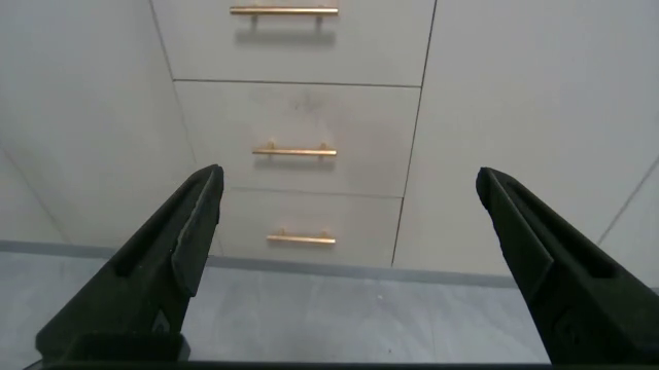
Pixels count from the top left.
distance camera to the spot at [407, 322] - 76.2 cm
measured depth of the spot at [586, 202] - 66.8 cm
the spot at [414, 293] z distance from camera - 80.1 cm
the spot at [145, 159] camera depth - 68.5 cm
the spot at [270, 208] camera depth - 74.6 cm
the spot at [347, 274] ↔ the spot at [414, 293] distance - 16.8 cm
